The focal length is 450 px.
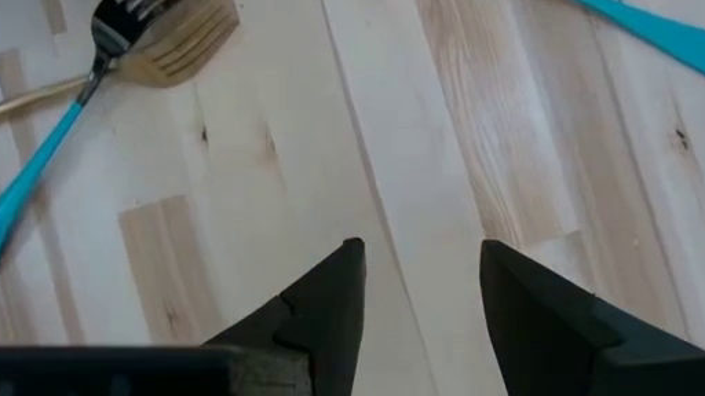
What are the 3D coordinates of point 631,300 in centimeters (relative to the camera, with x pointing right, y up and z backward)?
(13.1, -4.8, -20.2)

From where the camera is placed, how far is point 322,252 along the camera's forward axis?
22.4 centimetres

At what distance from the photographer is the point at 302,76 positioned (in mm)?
224

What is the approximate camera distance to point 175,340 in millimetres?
235

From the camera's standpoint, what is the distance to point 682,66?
0.647ft

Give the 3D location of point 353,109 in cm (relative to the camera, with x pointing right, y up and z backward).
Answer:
(0.1, 4.4, -22.0)

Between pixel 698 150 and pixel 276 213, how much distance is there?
20.4 cm

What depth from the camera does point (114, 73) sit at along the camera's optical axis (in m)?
0.237

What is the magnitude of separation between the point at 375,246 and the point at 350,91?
77 mm

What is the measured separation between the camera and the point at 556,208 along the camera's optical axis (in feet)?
0.679

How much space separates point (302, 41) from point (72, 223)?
0.152 meters

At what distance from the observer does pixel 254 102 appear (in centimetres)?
22.8

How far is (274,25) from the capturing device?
0.740 feet

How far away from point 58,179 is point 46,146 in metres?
0.019

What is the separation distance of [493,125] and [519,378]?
15.1cm

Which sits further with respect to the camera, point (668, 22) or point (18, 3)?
point (18, 3)

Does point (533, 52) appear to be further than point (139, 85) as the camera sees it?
No

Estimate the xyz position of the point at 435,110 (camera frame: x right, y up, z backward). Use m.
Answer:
(0.041, 0.042, -0.215)

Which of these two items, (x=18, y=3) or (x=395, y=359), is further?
(x=18, y=3)

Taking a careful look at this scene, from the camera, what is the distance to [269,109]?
22.7 cm

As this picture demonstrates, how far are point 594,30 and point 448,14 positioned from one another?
0.230 feet
